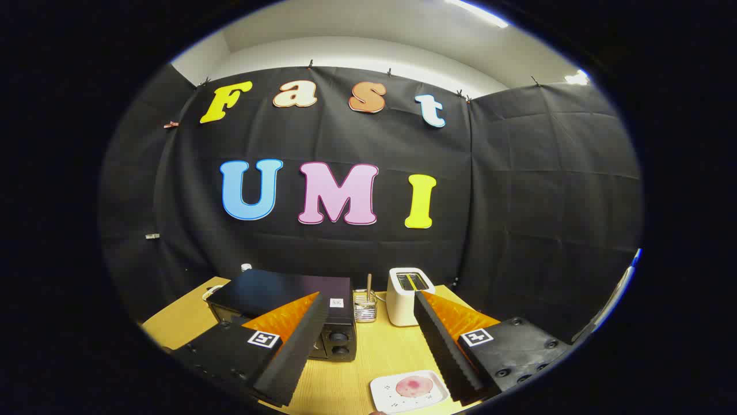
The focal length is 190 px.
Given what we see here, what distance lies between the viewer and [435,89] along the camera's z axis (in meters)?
0.97

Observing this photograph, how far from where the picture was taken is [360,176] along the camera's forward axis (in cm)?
87.9

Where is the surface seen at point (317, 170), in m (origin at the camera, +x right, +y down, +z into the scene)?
(-0.263, -0.239, 0.830)

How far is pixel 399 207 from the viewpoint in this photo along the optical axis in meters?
0.93

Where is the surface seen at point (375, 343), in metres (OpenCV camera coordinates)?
(0.003, 0.403, 0.404)

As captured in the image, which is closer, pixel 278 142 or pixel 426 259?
pixel 278 142

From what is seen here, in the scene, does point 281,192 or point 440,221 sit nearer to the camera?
point 281,192

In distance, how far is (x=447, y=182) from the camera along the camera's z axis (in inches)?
39.11

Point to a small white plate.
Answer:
(382,391)

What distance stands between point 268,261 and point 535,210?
4.384ft

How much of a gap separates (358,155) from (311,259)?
0.62m

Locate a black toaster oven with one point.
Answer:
(287, 294)

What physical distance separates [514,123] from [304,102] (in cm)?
118.9

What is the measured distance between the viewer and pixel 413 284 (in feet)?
1.76

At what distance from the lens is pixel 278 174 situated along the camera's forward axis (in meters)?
0.79

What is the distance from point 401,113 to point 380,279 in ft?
3.43

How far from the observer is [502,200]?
85.1 cm

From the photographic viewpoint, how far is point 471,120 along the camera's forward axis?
101.6 centimetres

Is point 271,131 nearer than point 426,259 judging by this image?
Yes

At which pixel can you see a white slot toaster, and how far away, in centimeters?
(407, 297), 46.7 centimeters

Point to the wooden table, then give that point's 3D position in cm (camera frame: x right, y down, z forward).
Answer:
(380, 351), at (1.6, 40.6, 36.4)
